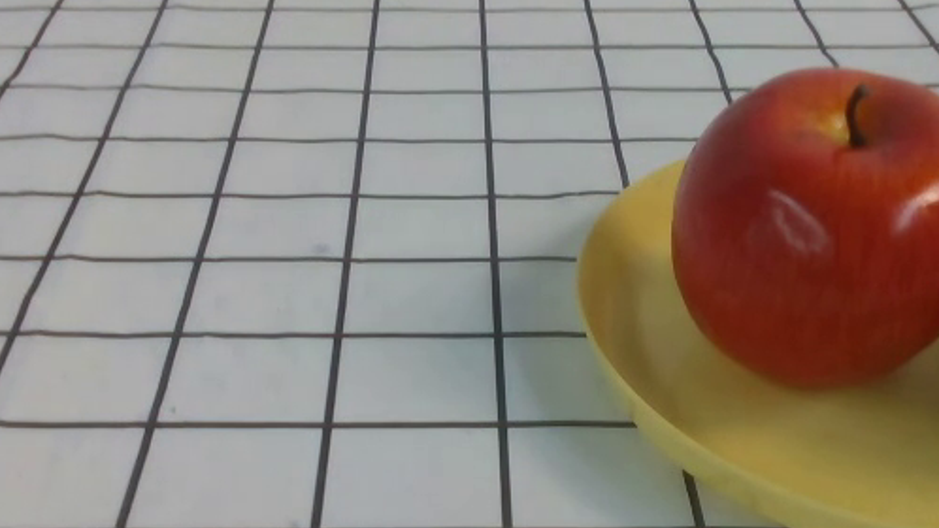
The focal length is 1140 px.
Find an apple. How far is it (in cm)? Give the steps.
Position in the image: (836, 227)
Edge pixels: (834, 70), (834, 387)
Size in pixels = 387 - 70 = 317 px
Real size ≈ 8.1 cm
Depth = focal length × real size / size in pixels = 1140 × 8.1 / 317 = 29.1 cm
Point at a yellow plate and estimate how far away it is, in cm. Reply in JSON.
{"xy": [928, 466], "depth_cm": 29.4}
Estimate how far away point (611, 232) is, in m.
0.352
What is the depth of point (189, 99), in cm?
45.6
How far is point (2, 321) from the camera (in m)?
0.348
